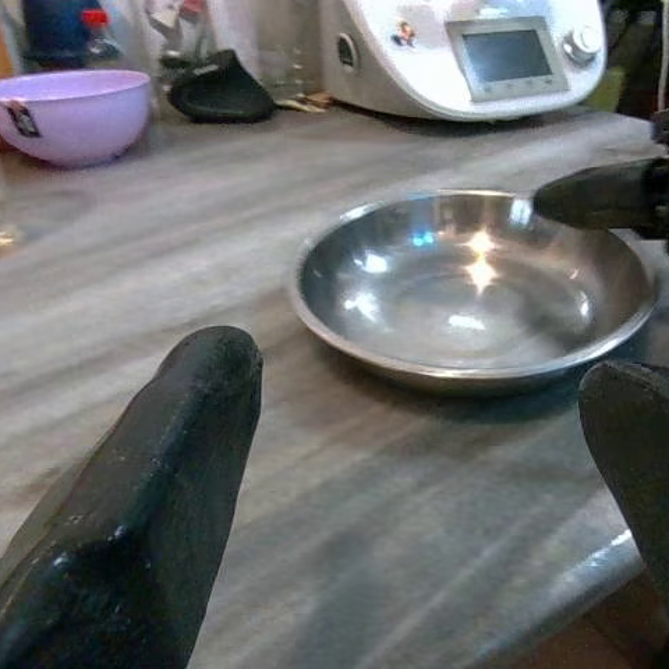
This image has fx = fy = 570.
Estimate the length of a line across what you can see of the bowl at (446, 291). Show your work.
Physical size ≈ 14.7 cm
Endpoints: (289, 291), (652, 291)
Apparent size = 652 - 289 = 363 px
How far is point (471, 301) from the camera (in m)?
0.272
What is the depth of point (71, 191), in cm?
42.6
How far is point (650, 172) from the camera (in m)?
0.240
